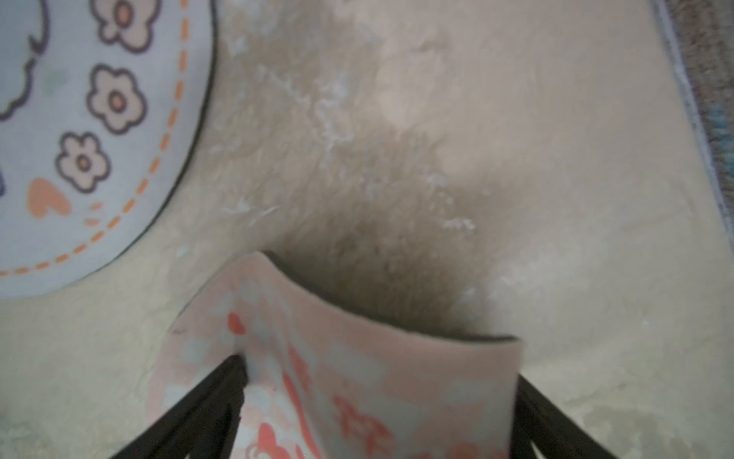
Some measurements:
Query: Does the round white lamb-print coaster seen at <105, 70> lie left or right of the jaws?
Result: left
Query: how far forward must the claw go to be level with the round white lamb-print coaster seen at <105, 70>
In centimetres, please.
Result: about 2.7 cm
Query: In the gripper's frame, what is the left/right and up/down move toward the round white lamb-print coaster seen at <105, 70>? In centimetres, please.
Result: left 7.9 cm, up 9.3 cm
